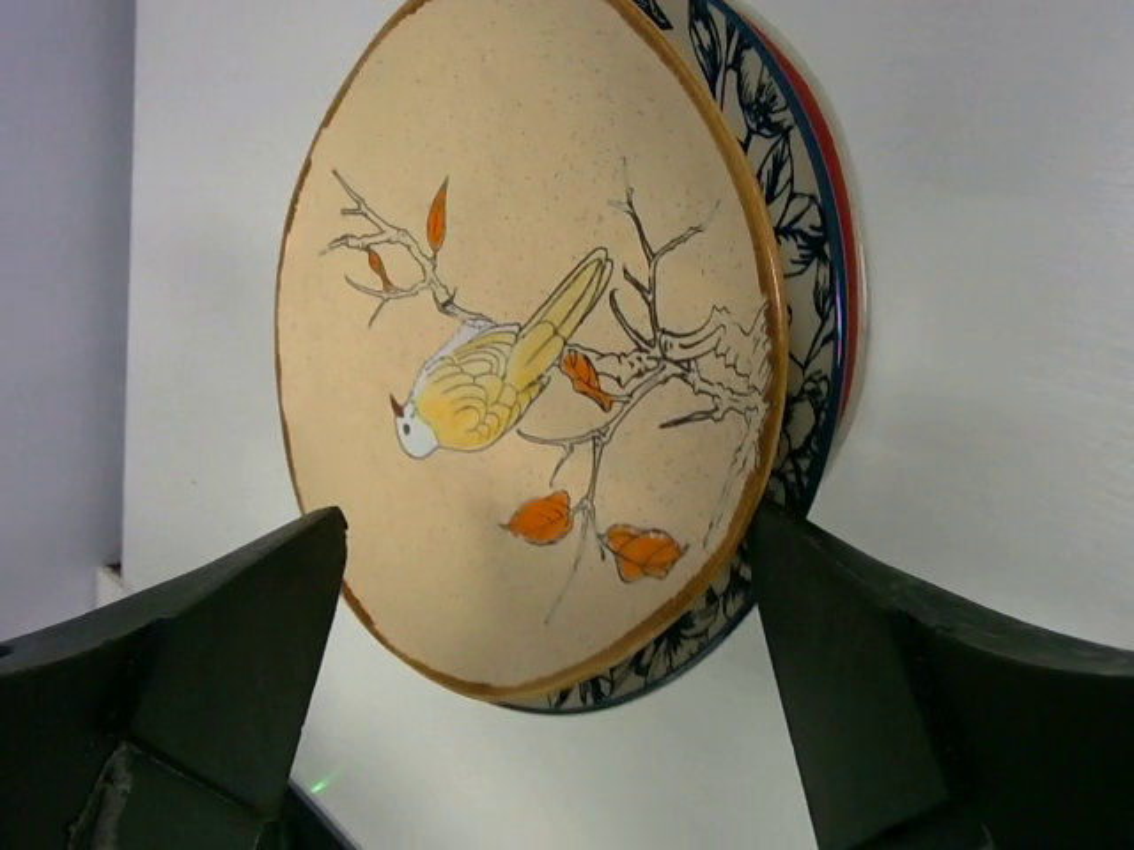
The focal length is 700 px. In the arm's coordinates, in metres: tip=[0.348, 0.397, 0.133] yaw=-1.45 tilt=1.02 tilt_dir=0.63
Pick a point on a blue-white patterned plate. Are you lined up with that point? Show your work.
Blue-white patterned plate: pixel (807, 381)
Spot straight below the gripper: (630, 503)
Error right in the picture ≈ 0.042 m
Error up in the picture ≈ 0.028 m
Picture right, in the arm's axes = (cos(yaw), sin(yaw)) = (cos(-1.45), sin(-1.45)) = (0.121, -0.993)
Picture up, in the arm's axes = (-sin(yaw), cos(yaw)) = (0.993, 0.121)
Move = error right × picture right + error up × picture up = 0.042 × (0.121, -0.993) + 0.028 × (0.993, 0.121) = (0.033, -0.038) m
Goal = tip + move = (0.348, 0.397) + (0.033, -0.038) = (0.381, 0.359) m
Length of the move = √(0.033² + (-0.038)²) = 0.050 m
Lined up (within 0.02 m)? 0.050 ≥ 0.02, so no
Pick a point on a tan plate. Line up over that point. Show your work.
Tan plate: pixel (532, 355)
Spot straight below the gripper: (630, 503)
Error right in the picture ≈ -0.034 m
Error up in the picture ≈ 0.038 m
Picture right, in the arm's axes = (cos(yaw), sin(yaw)) = (cos(-1.45), sin(-1.45)) = (0.121, -0.993)
Picture up, in the arm's axes = (-sin(yaw), cos(yaw)) = (0.993, 0.121)
Move = error right × picture right + error up × picture up = -0.034 × (0.121, -0.993) + 0.038 × (0.993, 0.121) = (0.034, 0.038) m
Goal = tip + move = (0.348, 0.397) + (0.034, 0.038) = (0.382, 0.435) m
Length of the move = √(0.034² + 0.038²) = 0.051 m
Lined up before the move (within 0.02 m)? 0.051 ≥ 0.02, so no
